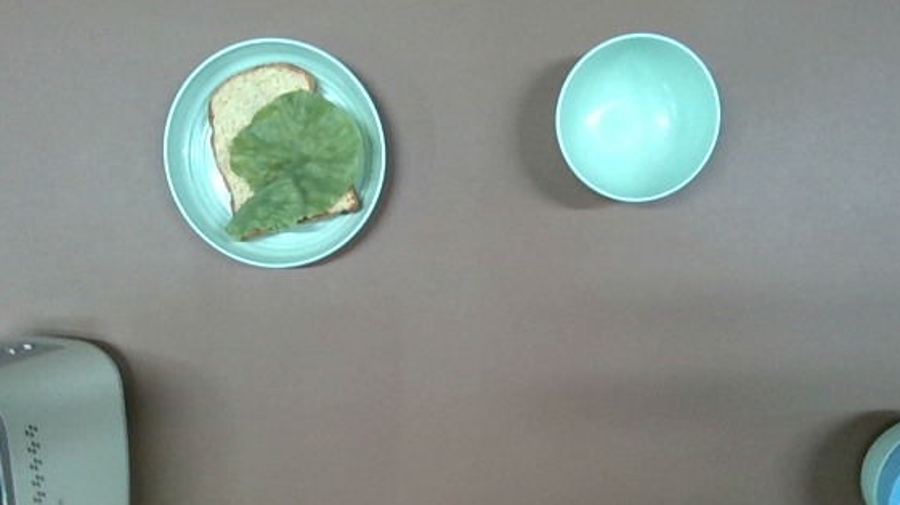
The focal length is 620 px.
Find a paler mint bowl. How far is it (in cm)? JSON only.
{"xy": [640, 116], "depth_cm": 55.0}
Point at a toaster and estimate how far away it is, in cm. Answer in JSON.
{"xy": [28, 478], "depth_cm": 46.3}
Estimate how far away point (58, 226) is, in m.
0.588
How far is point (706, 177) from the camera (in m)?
0.567
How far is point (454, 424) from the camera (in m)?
0.605
